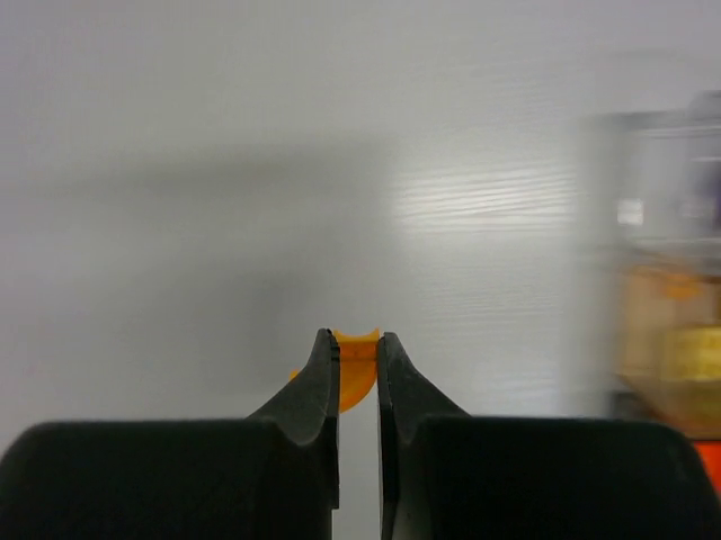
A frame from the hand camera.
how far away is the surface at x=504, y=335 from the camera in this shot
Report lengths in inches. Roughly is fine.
11 in.

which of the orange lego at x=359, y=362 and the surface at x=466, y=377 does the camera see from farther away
Looks like the surface at x=466, y=377.

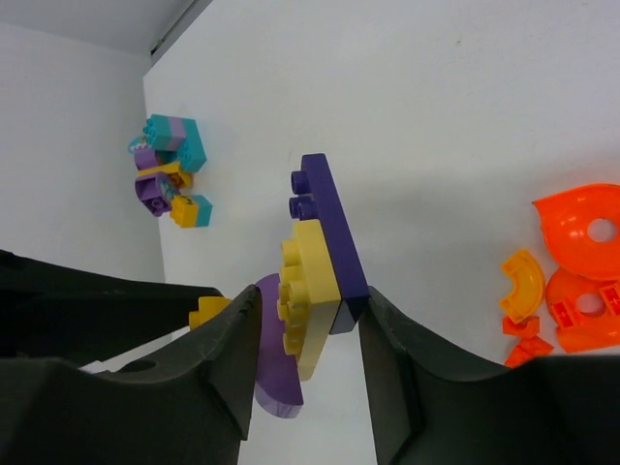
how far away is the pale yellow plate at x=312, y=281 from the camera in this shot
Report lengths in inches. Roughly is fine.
5 in.

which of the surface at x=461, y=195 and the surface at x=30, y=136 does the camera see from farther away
Looks like the surface at x=30, y=136.

